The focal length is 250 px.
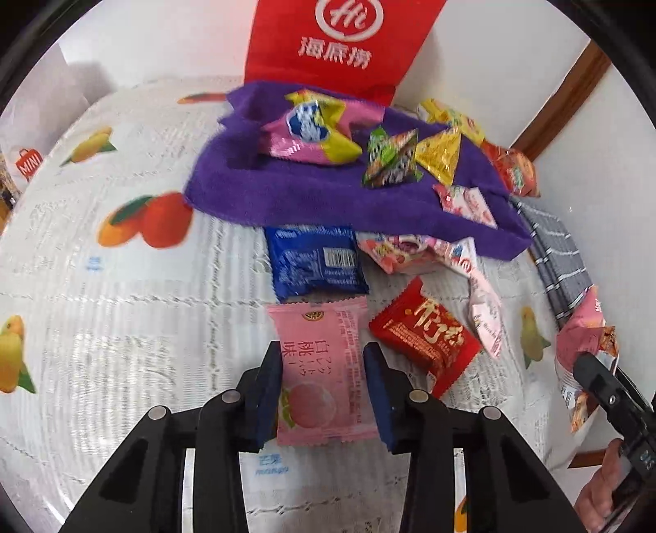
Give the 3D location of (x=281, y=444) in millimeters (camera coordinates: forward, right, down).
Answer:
(102, -20, 76)

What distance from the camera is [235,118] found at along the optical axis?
16.7 centimetres

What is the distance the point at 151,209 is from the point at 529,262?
0.434 metres

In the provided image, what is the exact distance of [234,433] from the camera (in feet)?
0.210

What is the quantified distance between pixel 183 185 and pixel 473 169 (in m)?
0.362

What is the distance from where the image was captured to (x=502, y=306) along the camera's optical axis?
206 mm

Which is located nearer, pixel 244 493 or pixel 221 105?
pixel 244 493

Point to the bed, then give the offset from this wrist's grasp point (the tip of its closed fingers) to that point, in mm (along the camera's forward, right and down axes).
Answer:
[123, 328], offset (-19, -116, -9)

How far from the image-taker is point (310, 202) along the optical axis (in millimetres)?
157

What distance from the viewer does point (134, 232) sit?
0.139m

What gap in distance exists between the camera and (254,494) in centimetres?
9.1

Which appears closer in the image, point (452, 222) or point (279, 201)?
point (279, 201)

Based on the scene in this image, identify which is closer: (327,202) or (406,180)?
(327,202)

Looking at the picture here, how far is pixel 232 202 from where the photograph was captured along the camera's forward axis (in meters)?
0.150

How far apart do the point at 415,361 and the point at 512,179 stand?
0.404 m

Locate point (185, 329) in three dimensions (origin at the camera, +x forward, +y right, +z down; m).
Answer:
(0.124, -0.077, 0.025)

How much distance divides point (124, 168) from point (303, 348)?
0.227 m

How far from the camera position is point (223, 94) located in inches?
10.15

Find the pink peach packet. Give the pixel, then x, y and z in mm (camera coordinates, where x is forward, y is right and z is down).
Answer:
(322, 369), at (105, -1, 37)
